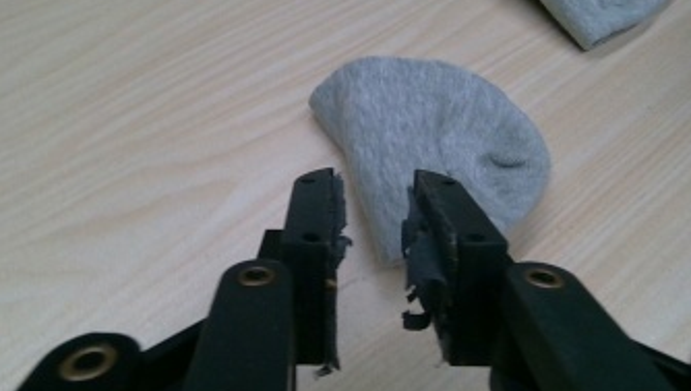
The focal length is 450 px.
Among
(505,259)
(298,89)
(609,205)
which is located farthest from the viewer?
(298,89)

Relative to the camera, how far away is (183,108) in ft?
0.63

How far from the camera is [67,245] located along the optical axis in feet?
0.51

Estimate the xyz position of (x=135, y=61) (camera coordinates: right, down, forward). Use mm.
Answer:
(-100, -64, 209)

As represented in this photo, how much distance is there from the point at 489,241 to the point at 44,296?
14.3 cm

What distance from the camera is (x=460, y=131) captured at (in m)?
0.17

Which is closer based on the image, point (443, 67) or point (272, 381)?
point (272, 381)

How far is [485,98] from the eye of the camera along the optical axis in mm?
170

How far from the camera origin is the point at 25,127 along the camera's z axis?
0.19m

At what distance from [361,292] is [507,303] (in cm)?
7.9

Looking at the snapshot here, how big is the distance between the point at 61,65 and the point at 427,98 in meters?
0.17

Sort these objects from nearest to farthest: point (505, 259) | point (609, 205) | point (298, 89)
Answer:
point (505, 259) < point (609, 205) < point (298, 89)

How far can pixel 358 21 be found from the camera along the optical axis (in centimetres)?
22.5

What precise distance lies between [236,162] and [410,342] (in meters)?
0.09

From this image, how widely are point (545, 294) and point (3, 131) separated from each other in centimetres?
21.3

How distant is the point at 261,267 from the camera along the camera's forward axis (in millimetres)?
73

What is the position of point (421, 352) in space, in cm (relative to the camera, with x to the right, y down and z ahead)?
(2.3, 4.7, 13.6)

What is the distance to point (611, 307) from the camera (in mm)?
144

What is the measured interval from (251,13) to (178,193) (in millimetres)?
113

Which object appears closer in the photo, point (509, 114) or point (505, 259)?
point (505, 259)

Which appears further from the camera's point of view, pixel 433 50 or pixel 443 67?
pixel 433 50

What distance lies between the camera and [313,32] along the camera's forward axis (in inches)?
8.70

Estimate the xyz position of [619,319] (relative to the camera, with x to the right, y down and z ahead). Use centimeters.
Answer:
(8.6, 3.9, 14.2)
